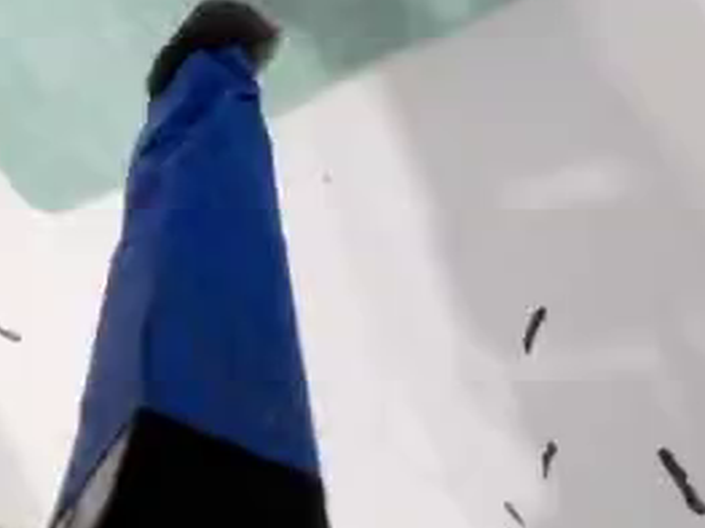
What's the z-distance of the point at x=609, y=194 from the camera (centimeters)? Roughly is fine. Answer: ~25 centimeters
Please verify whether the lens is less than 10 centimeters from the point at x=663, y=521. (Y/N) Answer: N
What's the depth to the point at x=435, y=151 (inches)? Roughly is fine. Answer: ~10 inches
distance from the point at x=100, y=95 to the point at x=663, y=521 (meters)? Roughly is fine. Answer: ~0.14 meters
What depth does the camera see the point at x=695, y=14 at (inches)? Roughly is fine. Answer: ~9 inches
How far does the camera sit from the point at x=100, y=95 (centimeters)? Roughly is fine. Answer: ~28 centimeters
